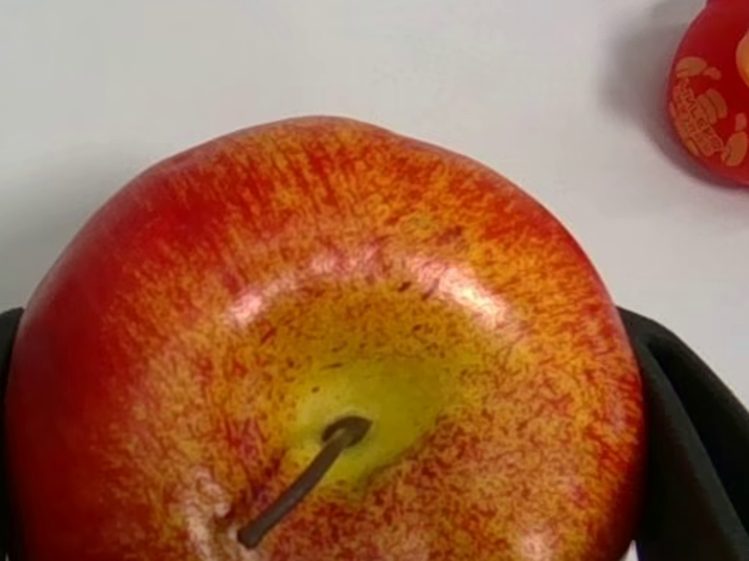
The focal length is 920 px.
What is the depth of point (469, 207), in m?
0.095
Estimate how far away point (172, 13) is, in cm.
17.9
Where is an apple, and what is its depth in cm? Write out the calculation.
Pixel: (326, 395)
Endpoints: (6, 441), (643, 441)
Size in pixels = 643 − 6 = 637 px
Real size ≈ 6.7 cm
Depth = focal length × real size ÷ size in pixels = 920 × 6.7 ÷ 637 = 9.7 cm
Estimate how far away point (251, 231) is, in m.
0.091
